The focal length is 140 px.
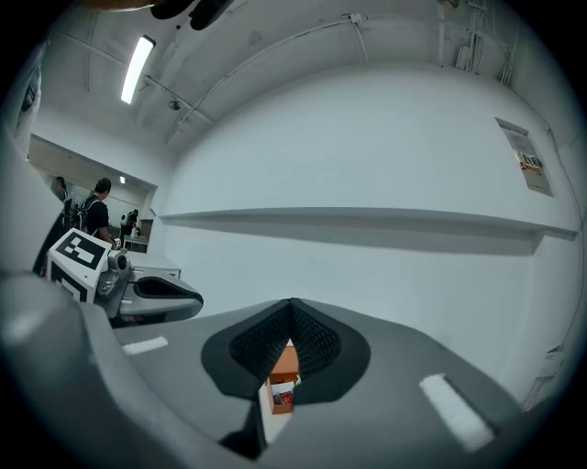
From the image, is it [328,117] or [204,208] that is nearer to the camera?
[328,117]

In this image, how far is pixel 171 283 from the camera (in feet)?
0.497

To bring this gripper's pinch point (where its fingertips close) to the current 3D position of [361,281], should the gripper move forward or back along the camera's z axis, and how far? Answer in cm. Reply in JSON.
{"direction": "forward", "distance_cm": 55.7}

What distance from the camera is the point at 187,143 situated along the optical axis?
2.239 m

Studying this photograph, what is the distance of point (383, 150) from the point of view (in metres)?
0.579

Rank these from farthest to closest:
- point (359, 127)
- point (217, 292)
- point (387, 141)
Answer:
point (217, 292) > point (359, 127) > point (387, 141)

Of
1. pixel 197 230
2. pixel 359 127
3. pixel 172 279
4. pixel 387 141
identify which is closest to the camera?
pixel 172 279

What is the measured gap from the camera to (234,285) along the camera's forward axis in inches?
41.15

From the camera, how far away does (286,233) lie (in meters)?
0.922

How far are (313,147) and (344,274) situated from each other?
0.783m

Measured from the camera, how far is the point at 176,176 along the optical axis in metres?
2.106

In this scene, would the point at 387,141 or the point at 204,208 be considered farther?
the point at 204,208

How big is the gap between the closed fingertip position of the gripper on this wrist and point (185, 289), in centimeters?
15.8

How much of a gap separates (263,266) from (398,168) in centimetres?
99.3

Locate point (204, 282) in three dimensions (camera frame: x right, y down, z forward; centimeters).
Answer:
(-91.9, 51.4, 123.7)

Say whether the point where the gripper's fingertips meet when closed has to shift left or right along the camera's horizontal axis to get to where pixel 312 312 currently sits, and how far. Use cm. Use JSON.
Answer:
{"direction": "right", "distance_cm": 2.0}

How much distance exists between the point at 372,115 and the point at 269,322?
108.8 cm

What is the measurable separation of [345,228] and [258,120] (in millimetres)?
1362

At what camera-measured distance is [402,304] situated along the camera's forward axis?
54.6 cm

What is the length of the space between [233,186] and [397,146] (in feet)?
3.792

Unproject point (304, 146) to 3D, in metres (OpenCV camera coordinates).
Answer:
(0.064, -0.566, 0.813)

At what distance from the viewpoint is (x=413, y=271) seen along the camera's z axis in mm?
556

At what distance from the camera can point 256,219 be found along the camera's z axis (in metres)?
1.069

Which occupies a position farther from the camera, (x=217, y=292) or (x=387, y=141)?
(x=217, y=292)

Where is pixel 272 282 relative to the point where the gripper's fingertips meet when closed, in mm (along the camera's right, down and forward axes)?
(-137, 282, 787)

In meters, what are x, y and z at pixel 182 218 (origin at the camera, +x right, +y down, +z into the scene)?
(-1.697, -0.220, 1.774)

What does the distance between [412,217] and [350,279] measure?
1.491 feet
